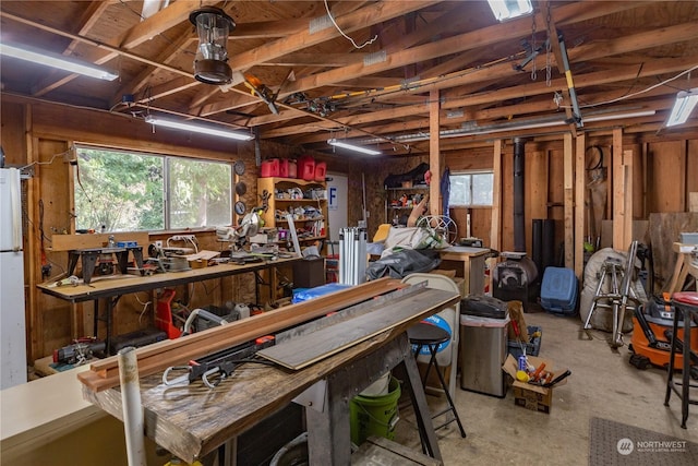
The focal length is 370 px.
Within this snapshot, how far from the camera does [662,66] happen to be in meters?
3.18

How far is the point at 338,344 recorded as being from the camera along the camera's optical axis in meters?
1.35

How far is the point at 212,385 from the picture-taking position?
1.08 metres

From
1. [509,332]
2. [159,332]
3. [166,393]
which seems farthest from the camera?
[159,332]

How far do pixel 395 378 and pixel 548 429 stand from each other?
3.57 ft

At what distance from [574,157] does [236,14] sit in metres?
5.45

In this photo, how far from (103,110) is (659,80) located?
19.4 ft

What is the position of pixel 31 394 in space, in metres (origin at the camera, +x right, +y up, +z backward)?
(-1.10, -0.56, -1.29)

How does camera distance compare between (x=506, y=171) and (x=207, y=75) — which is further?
(x=506, y=171)

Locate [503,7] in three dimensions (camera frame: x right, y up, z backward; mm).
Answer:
(753, 1102, -1826)

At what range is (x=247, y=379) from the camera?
112cm

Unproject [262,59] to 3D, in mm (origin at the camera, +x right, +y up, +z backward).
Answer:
(-642, 1284, -2771)

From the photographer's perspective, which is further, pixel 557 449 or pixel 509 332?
pixel 509 332

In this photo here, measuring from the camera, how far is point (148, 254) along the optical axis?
4.46 metres

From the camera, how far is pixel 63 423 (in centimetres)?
117

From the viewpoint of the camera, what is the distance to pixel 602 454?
2.28 meters

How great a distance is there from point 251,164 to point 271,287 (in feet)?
6.52

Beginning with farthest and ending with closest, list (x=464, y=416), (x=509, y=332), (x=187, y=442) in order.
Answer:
(x=509, y=332) > (x=464, y=416) > (x=187, y=442)

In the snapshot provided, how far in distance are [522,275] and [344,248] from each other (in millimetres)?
3382

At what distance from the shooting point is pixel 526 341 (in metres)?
3.53

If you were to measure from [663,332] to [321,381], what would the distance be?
366 centimetres

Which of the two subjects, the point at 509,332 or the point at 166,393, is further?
the point at 509,332

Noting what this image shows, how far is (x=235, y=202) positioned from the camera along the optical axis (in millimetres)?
5750
